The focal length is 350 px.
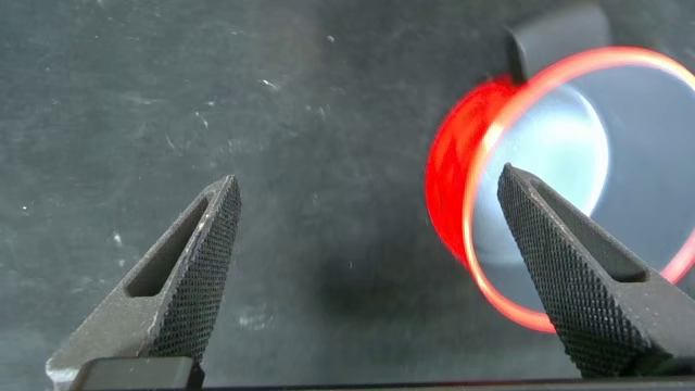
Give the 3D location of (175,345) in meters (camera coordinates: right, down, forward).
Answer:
(-0.035, 0.032, 0.074)

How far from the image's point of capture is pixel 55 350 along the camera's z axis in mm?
218

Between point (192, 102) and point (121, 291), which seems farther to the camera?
point (192, 102)

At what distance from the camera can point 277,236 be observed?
0.228 metres

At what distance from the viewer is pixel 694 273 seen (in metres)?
0.285

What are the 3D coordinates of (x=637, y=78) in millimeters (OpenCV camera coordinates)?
(154, -60, 180)

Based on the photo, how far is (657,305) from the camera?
6.9cm

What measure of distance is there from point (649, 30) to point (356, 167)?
0.209 metres

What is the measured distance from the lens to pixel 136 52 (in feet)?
0.633

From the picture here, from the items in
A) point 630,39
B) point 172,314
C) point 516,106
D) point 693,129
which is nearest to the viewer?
point 172,314

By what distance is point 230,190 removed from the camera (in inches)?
4.27

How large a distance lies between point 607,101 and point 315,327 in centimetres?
23.6

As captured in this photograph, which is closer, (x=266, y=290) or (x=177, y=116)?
(x=177, y=116)

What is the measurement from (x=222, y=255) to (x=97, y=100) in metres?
0.156

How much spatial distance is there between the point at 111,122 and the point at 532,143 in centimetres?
26.2

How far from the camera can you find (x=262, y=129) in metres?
0.212

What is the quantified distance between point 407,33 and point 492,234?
0.486ft

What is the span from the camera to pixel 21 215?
20.3cm

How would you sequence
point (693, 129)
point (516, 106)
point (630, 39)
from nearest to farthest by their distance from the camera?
point (516, 106), point (693, 129), point (630, 39)

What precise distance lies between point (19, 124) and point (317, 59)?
17.0 cm

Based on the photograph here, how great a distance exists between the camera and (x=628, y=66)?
17.1 cm

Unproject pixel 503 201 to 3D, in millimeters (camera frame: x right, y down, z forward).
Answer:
(55, 2, 119)
